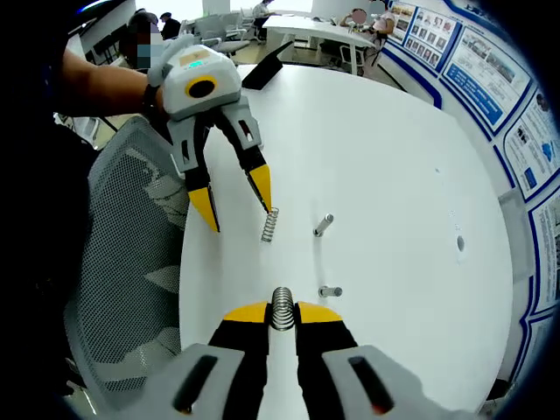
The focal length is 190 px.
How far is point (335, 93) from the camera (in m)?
0.45
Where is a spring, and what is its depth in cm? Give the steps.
Pixel: (269, 227)
Edges: (265, 240), (274, 207)
Size in pixels = √((274 − 265)² + (240 − 207)²) = 34 px
Actual size ≈ 5.2 cm
Distance from the camera = focal length × actual size / size in pixels = 190 × 5.2 / 34 = 29.1 cm
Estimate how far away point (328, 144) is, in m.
0.35
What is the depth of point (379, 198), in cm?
31.4
